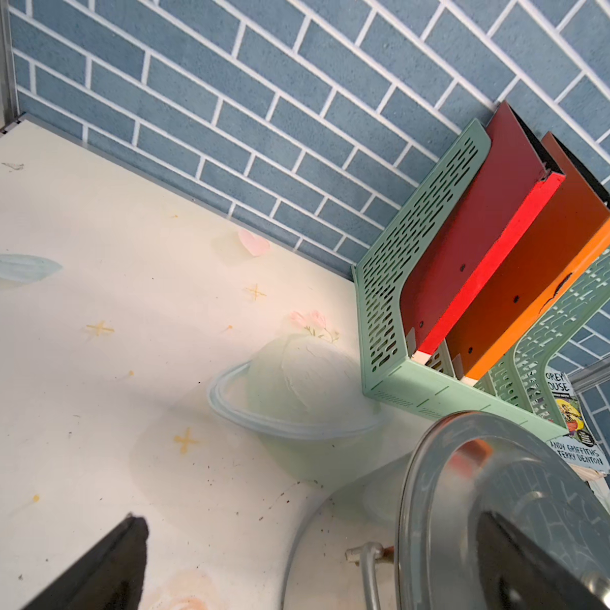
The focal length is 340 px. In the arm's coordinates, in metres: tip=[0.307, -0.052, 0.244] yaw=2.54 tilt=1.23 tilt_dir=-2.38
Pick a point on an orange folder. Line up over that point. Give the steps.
Orange folder: at (578, 223)
Going straight down, the gripper lands at: (148, 595)
Gap right in the picture ~ 0.263 m
Gap up in the picture ~ 0.257 m
Picture right, in the arm's axes = (cos(yaw), sin(yaw)) = (cos(2.54), sin(2.54)) = (-0.824, 0.566)
Picture up, in the arm's axes = (-sin(yaw), cos(yaw)) = (-0.566, -0.824)
Move = gap right * picture right + gap up * picture up = 0.263 * (-0.824, 0.566) + 0.257 * (-0.566, -0.824) = (-0.362, -0.063) m
Target = tip + move = (0.307, -0.052) + (-0.362, -0.063) = (-0.055, -0.115) m
Distance to move = sqrt((-0.362)**2 + (-0.063)**2) = 0.367 m
Lined up already (within 0.02 m)? 0.367 >= 0.02, so no
